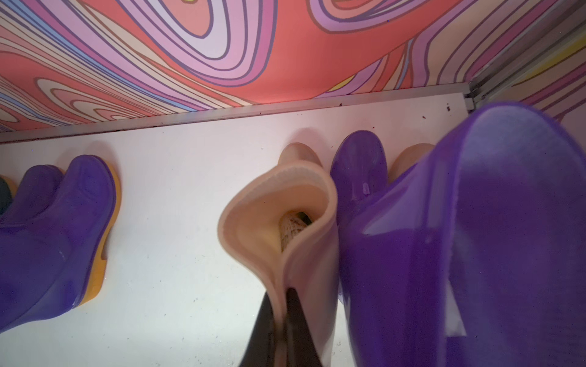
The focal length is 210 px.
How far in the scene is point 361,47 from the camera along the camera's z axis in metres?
0.309

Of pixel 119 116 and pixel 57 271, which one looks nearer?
pixel 57 271

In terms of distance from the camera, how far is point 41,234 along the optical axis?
29.0 centimetres

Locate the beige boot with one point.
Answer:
(253, 229)

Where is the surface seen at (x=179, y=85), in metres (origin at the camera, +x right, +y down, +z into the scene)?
(-0.184, -0.163, 0.367)

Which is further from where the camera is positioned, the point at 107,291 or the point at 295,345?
the point at 107,291

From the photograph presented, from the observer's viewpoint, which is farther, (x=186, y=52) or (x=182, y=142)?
(x=182, y=142)

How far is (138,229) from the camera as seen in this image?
14.79 inches

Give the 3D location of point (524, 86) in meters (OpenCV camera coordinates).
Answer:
(0.377, -0.140, 0.320)

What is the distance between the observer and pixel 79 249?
0.326m

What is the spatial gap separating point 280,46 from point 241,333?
0.415m

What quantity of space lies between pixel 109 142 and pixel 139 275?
0.255 m

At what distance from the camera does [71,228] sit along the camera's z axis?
0.321 meters

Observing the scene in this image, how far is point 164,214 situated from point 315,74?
35.6 cm

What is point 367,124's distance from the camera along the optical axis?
1.200 ft

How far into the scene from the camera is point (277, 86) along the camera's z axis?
37.7 centimetres

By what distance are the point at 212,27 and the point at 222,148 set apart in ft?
0.582

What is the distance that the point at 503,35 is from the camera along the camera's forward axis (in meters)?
0.300
